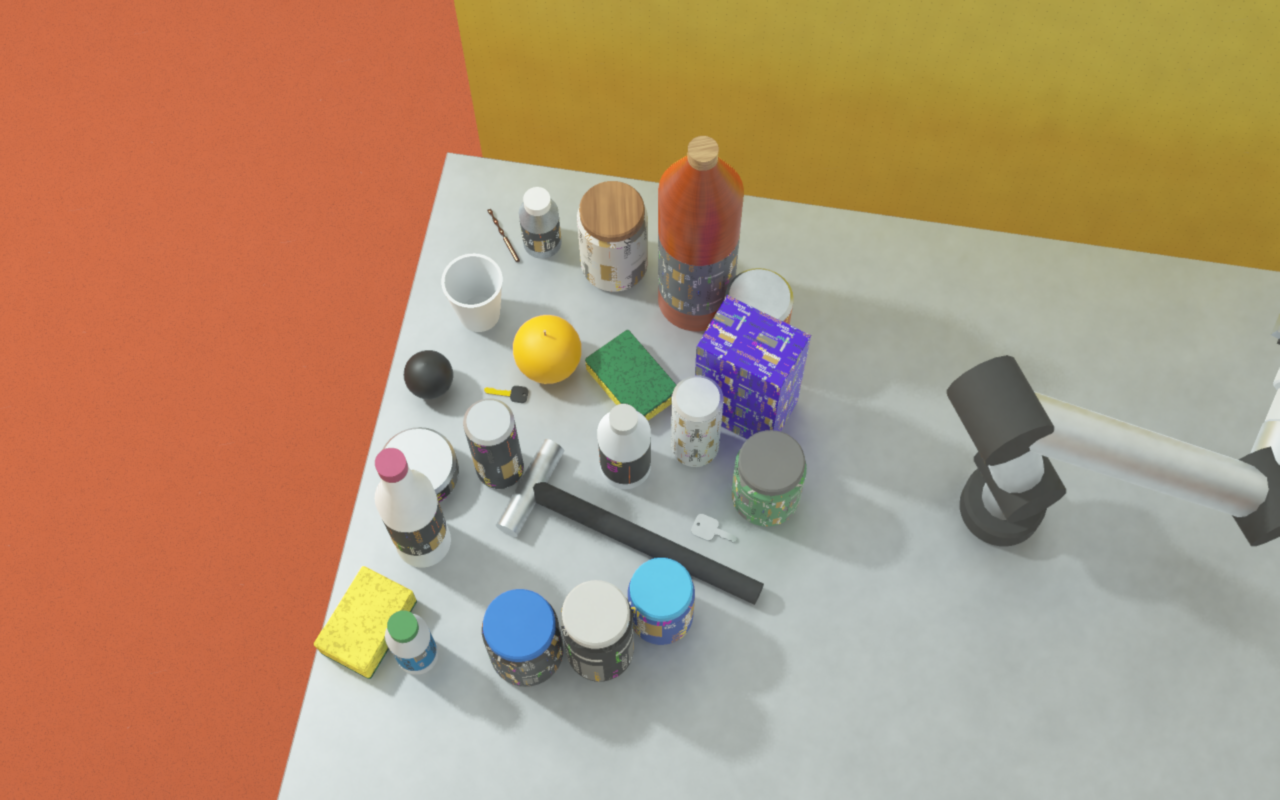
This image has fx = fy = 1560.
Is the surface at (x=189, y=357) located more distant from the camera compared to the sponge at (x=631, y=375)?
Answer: Yes
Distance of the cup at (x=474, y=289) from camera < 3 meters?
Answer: Yes
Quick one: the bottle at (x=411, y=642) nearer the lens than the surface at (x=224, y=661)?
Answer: Yes
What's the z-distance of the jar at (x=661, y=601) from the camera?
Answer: 1.56 meters
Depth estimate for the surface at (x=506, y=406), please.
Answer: 1.61 meters
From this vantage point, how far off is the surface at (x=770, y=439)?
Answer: 1.62 meters
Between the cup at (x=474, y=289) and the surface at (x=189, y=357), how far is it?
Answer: 0.93 meters
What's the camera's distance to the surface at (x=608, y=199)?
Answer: 1.72 meters
